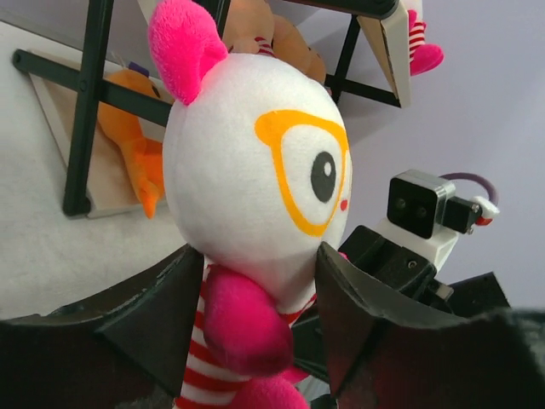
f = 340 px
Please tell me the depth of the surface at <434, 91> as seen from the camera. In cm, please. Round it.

About 72 centimeters

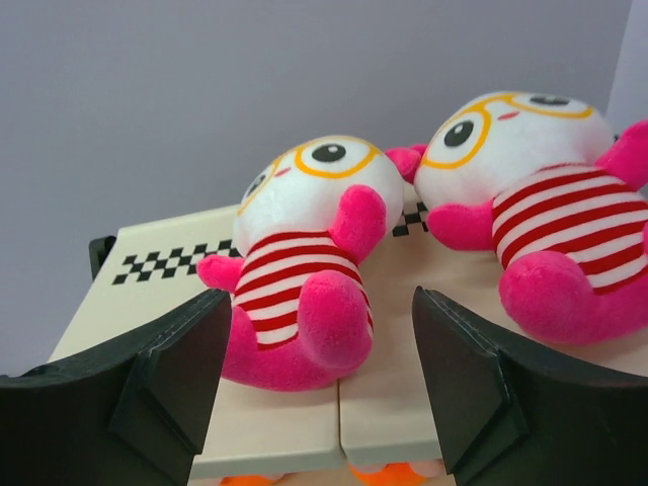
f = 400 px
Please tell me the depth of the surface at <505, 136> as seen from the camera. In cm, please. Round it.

About 24 centimeters

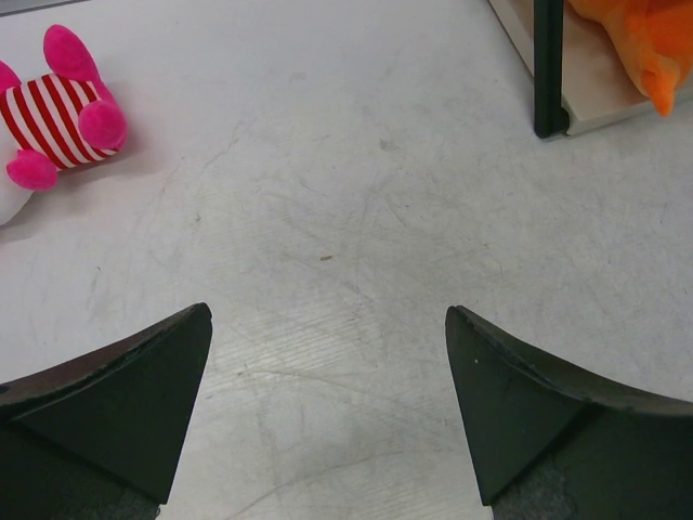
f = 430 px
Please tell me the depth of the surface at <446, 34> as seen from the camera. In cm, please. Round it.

About 46 centimeters

